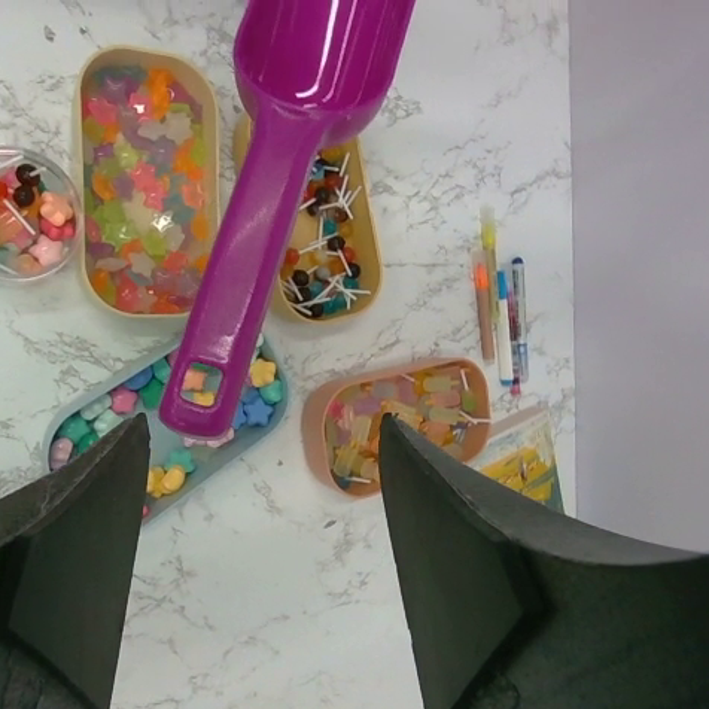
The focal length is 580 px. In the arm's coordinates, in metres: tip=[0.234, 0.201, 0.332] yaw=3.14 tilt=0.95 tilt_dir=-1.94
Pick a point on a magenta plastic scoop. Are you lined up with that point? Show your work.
Magenta plastic scoop: at (315, 60)
Going straight down, the gripper lands at: (215, 427)
Gap right in the image ≈ 0.035 m
Gap up in the image ≈ 0.119 m
Image right, in the arm's axes = (cos(yaw), sin(yaw)) = (cos(3.14), sin(3.14)) = (-1.000, 0.002)
Image up, in the arm's axes = (-sin(yaw), cos(yaw)) = (-0.002, -1.000)
Move = gap right * image right + gap up * image up = 0.035 * (-1.000, 0.002) + 0.119 * (-0.002, -1.000) = (-0.035, -0.119) m
Target = tip + move = (0.234, 0.201) + (-0.035, -0.119) = (0.199, 0.082) m
Length of the move = sqrt((-0.035)^2 + (-0.119)^2) = 0.124 m
Lined up (within 0.02 m)? 0.124 >= 0.02, so no
